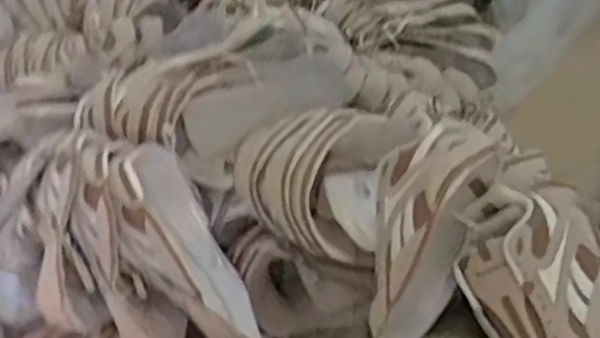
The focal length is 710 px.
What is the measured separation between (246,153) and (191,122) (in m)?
0.100

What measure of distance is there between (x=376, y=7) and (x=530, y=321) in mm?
644

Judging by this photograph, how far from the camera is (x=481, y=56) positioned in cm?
120.6

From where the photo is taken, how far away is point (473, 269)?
0.764m

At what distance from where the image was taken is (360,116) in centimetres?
80.5

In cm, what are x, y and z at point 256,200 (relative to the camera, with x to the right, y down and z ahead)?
(-5.1, 3.7, 83.2)

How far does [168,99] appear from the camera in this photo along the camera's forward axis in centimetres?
82.9

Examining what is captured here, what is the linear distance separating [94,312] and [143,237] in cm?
9.3

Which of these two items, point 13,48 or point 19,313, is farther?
point 13,48

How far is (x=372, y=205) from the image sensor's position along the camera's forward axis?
0.807 metres

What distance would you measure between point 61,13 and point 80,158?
75.6 cm

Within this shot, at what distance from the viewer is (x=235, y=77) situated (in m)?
0.859

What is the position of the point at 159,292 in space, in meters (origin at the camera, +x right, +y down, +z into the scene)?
(-0.148, 0.130, 0.749)

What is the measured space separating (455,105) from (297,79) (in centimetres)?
27.5

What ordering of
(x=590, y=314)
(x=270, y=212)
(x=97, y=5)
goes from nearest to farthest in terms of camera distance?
(x=590, y=314) < (x=270, y=212) < (x=97, y=5)

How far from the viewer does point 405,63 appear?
1111mm

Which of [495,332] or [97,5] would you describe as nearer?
[495,332]

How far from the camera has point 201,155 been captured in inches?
35.83

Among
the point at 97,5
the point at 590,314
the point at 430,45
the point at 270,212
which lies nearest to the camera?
the point at 590,314

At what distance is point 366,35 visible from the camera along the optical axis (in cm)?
122.4

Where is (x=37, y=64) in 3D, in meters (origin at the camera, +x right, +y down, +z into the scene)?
(-0.454, -0.180, 1.246)

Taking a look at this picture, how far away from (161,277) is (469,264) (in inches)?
13.01
